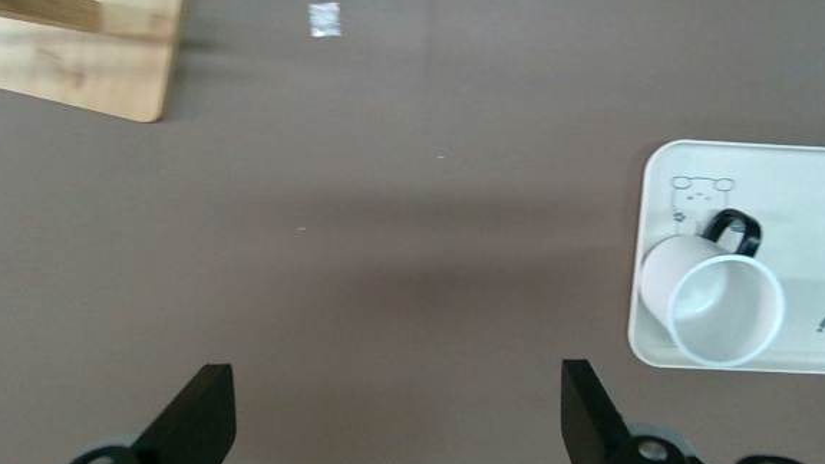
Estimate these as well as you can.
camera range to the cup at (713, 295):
20 inches
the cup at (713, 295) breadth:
4 inches
